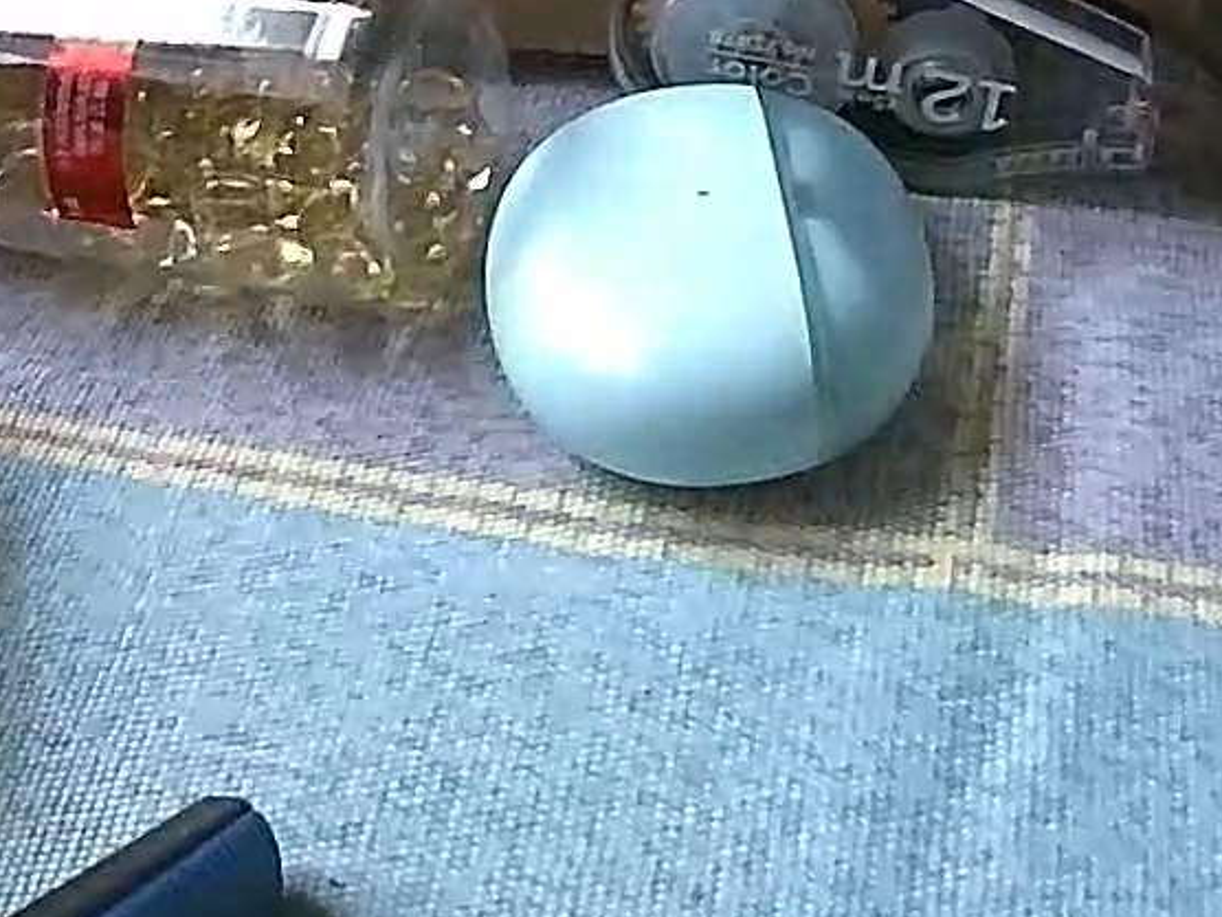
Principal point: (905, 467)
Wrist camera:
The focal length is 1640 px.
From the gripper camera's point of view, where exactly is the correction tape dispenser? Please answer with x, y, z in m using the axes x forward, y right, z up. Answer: (0.203, 0.014, 0.050)
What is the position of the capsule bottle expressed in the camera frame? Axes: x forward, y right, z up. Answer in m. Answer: (0.176, -0.077, 0.039)
